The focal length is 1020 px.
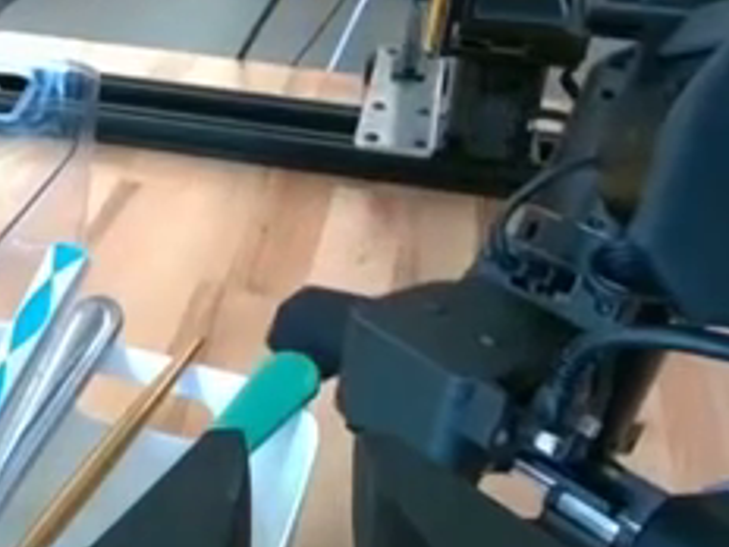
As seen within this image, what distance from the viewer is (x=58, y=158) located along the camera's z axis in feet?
2.07

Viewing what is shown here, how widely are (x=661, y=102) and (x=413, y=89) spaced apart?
46.3 cm

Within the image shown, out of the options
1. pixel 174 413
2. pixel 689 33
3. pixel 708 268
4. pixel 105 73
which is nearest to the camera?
pixel 708 268

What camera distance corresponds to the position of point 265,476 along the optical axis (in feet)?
1.05

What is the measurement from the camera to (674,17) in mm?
281

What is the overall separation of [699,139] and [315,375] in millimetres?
149

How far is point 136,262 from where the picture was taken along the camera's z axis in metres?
0.54

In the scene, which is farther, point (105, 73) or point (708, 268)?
point (105, 73)

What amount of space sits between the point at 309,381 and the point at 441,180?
343 millimetres

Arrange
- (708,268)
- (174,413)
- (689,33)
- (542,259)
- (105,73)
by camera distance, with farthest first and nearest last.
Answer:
(105,73) > (174,413) > (542,259) > (689,33) > (708,268)

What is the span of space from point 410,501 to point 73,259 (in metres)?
0.29

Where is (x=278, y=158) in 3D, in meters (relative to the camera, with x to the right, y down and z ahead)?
(-0.058, -0.074, 0.660)

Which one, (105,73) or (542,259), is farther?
(105,73)

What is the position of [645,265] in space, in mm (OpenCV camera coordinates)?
(62, -2, 240)

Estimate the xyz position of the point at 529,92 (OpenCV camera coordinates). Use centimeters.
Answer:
(9.7, -11.0, 64.8)

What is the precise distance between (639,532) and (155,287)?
31.2 centimetres

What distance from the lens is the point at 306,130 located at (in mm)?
691

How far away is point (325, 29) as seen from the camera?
333.6 cm

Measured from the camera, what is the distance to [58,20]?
126.09 inches

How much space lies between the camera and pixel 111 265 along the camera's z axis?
1.775 ft

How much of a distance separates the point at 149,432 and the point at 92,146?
0.36m

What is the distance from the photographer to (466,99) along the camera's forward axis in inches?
25.39

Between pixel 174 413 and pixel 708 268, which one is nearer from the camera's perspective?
pixel 708 268
